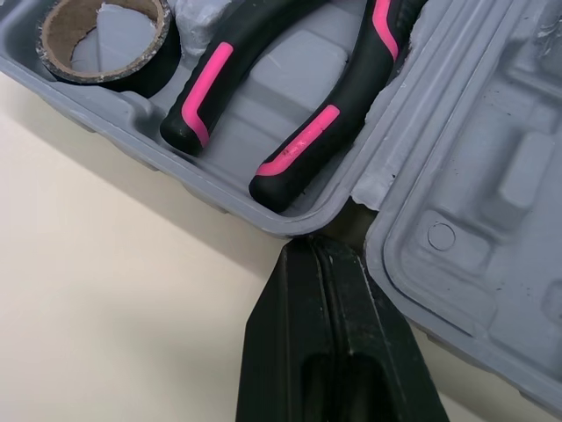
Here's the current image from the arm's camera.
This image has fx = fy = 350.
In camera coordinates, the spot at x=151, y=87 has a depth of eleven centimetres.
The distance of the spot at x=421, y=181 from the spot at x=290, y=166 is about three centimetres.
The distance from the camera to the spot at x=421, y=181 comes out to nine centimetres.
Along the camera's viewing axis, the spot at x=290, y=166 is nine centimetres out.
